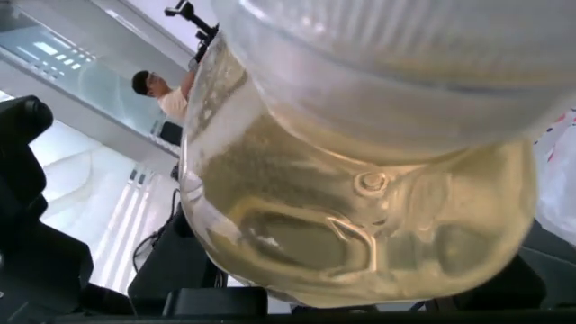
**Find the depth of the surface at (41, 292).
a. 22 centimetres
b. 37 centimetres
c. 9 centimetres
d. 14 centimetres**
a.

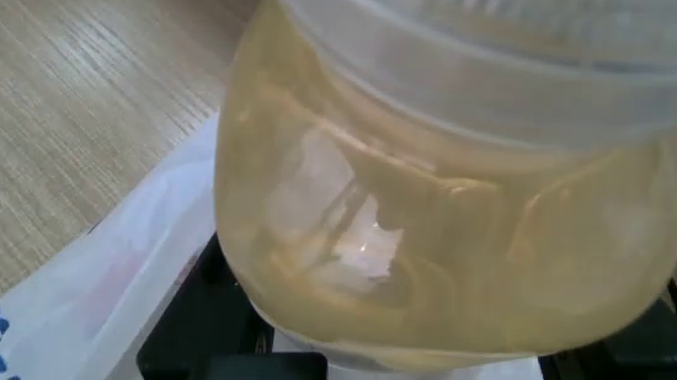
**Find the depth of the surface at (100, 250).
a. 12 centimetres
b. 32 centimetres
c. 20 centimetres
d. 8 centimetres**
c.

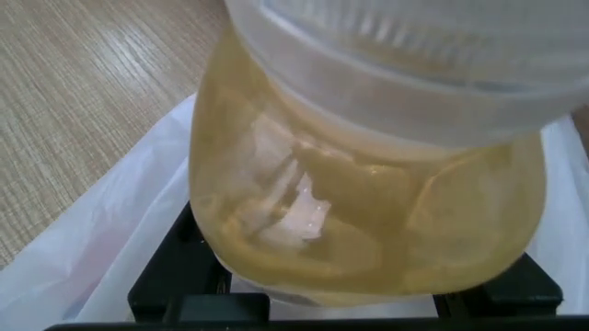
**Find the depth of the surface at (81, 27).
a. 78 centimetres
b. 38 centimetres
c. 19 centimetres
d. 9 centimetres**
c.

